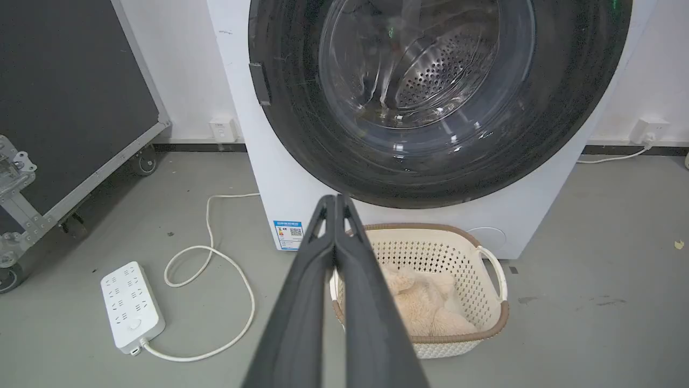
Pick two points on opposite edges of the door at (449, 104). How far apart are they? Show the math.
Real span ~ 48.2 cm
Endpoints: (260, 104), (596, 104)
Span in pixels = 596 - 260 = 336 px
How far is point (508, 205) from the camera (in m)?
0.532
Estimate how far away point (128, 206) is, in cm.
94.1
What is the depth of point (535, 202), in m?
0.522
